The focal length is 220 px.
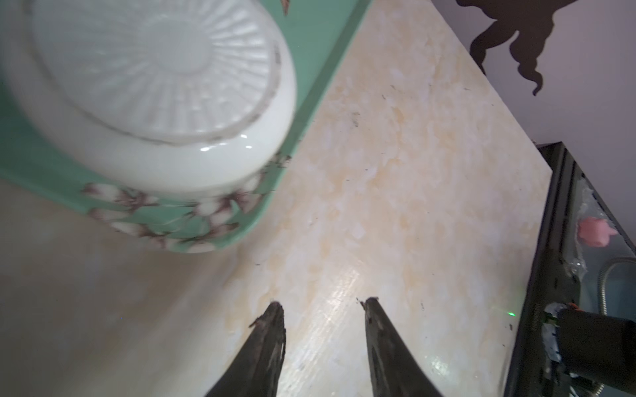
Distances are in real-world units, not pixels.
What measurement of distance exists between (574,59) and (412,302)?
0.43 metres

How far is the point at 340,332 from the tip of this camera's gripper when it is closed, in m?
0.10

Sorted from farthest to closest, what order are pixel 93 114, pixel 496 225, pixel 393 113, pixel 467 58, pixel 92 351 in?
pixel 467 58 > pixel 496 225 > pixel 393 113 > pixel 92 351 > pixel 93 114

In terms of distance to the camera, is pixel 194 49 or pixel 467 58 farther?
pixel 467 58

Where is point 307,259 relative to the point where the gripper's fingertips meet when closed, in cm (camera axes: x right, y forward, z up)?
(-1.0, 8.0, -0.1)

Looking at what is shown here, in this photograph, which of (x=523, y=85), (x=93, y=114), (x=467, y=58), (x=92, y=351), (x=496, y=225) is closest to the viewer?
(x=93, y=114)

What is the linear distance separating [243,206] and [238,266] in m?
0.04

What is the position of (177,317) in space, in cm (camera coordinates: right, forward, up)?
(-8.8, 13.4, -7.3)

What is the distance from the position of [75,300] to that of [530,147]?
542mm

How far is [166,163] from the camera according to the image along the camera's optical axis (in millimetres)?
77

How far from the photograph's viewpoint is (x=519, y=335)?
254 mm

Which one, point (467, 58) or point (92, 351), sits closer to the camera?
point (92, 351)

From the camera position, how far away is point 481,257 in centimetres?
25.6

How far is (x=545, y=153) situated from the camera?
0.42 m

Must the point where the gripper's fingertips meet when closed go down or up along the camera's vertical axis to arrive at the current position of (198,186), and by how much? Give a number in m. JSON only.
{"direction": "up", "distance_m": 0.052}

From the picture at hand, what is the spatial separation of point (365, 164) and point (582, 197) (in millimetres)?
444

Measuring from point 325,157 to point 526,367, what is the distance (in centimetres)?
30.1

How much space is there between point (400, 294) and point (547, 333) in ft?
0.66

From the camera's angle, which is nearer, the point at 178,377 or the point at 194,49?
the point at 194,49

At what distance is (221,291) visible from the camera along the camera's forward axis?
14.6 centimetres

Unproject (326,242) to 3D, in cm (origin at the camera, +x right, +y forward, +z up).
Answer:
(0.4, 18.3, -4.1)

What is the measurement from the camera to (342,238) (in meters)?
0.19

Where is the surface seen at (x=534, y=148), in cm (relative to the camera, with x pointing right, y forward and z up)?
(34.9, 36.4, 6.3)

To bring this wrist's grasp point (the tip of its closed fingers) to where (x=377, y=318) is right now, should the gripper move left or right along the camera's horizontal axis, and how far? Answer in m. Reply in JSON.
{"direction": "right", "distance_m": 0.020}

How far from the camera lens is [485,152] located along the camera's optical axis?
0.30 m

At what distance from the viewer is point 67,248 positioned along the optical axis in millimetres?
122

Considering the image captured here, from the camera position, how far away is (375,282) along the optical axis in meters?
0.19
